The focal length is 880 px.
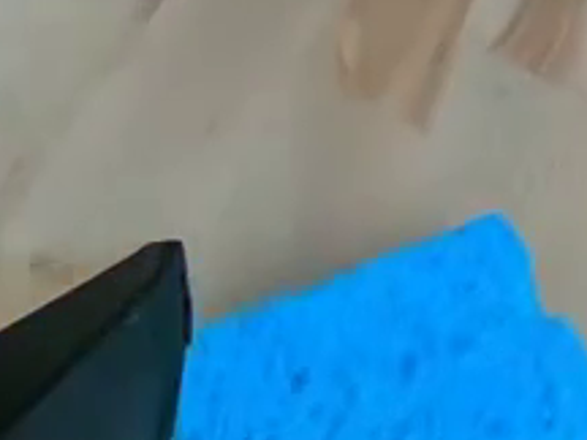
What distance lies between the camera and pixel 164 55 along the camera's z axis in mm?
250

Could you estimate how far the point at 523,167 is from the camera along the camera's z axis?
27.3 cm

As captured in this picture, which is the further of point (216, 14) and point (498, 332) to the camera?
point (216, 14)

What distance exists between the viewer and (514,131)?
0.280m

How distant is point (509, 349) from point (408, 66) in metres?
0.102

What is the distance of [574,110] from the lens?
0.294 metres

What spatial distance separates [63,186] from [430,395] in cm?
10.2

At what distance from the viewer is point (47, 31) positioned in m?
0.242

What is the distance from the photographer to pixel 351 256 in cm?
23.8

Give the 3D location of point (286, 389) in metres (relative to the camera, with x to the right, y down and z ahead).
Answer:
(-0.001, 0.036, 0.198)

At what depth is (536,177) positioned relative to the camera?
273 mm

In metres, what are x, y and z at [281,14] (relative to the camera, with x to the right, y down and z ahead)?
(-0.003, -0.064, 0.272)

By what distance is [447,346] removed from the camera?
8.44 inches

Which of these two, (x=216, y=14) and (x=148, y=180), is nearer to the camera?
(x=148, y=180)

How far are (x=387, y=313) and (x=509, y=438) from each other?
0.133 feet

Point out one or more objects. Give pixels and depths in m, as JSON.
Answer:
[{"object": "blue sponge", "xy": [384, 403], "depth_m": 0.203}]

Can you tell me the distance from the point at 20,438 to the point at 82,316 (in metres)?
0.019
